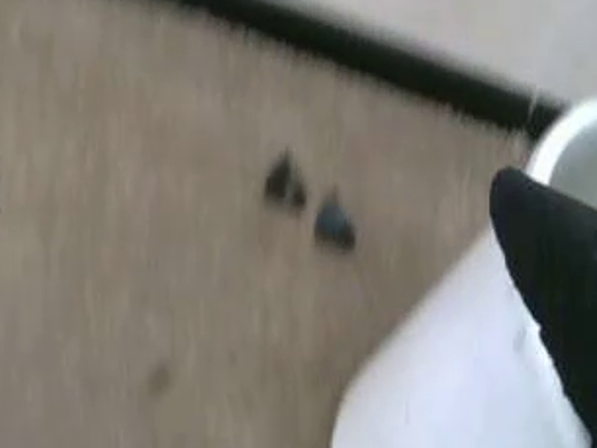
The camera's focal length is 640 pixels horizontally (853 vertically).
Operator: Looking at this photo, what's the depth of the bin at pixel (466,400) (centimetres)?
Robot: 38.8 centimetres from the camera.
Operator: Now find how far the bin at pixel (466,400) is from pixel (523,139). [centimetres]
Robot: Around 49.2 centimetres, point to point.
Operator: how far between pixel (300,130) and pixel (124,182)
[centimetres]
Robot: I'd say 20.5 centimetres.
